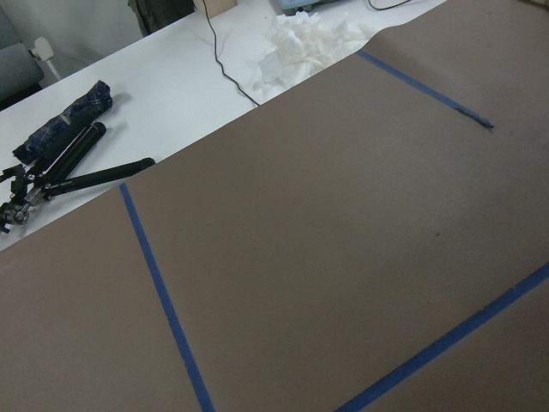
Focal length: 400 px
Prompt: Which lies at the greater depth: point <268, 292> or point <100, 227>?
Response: point <100, 227>

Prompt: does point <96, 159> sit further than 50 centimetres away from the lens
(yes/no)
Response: yes

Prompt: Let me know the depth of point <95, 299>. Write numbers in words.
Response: forty-four centimetres

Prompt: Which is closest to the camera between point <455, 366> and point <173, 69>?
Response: point <455, 366>

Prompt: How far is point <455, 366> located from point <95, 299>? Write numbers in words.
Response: thirty-six centimetres

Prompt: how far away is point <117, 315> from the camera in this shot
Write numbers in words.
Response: forty-two centimetres

